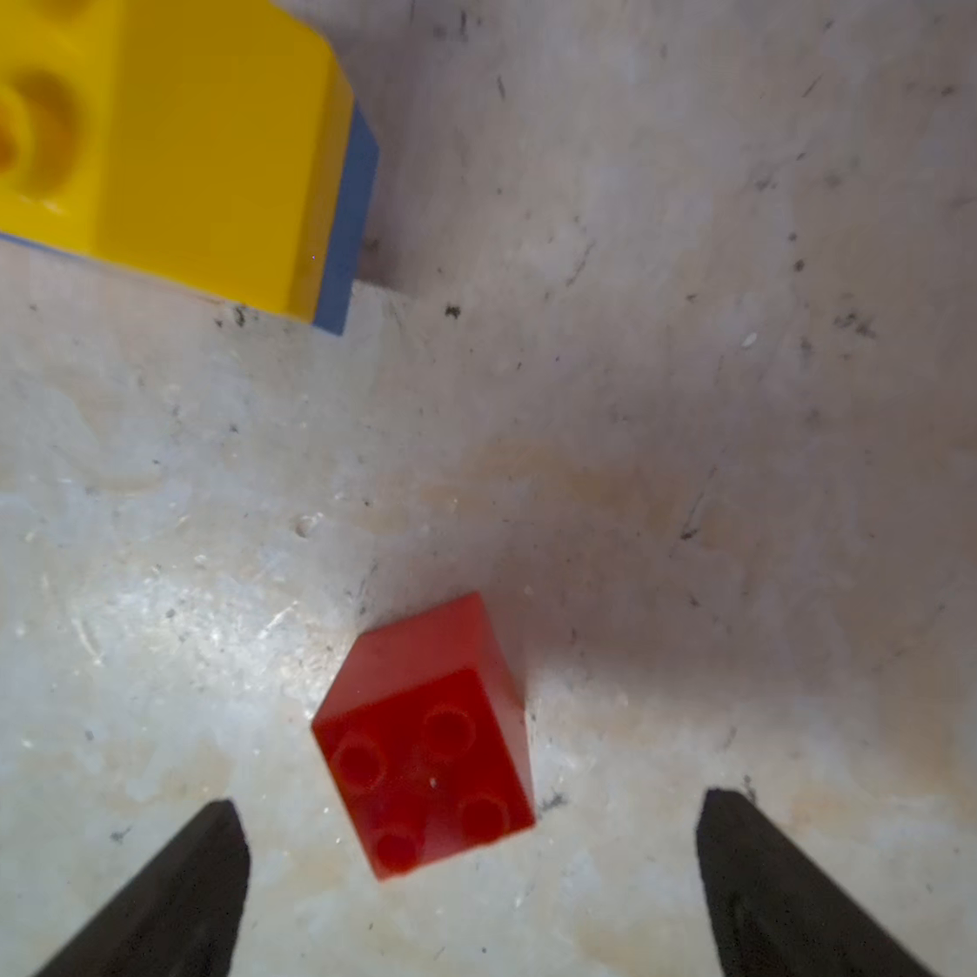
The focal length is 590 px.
If I put my fingers on the right side of the red brick @ (x=424, y=736), from the camera's view, are they between the red brick @ (x=424, y=736) and the half-built fork @ (x=132, y=137)?
Answer:
no
With scissors working down from the picture's top, which of the red brick @ (x=424, y=736) or the half-built fork @ (x=132, y=137) do they reach first?
Answer:
the half-built fork
If air were blown at the half-built fork @ (x=132, y=137) from the outside inward toward the photo's middle, which way would the half-built fork @ (x=132, y=137) be pushed, left or right?
Answer:
right
Would a stick that only spans the distance from the camera to the red brick @ (x=424, y=736) be long enough to touch the half-built fork @ (x=132, y=137) from the camera?
Answer:
yes
A robot ignoring depth compares the image sizes of the red brick @ (x=424, y=736) and the half-built fork @ (x=132, y=137). Would it overestimate or underestimate the true size of the half-built fork @ (x=132, y=137) relative to the red brick @ (x=424, y=736)?
Answer:
overestimate
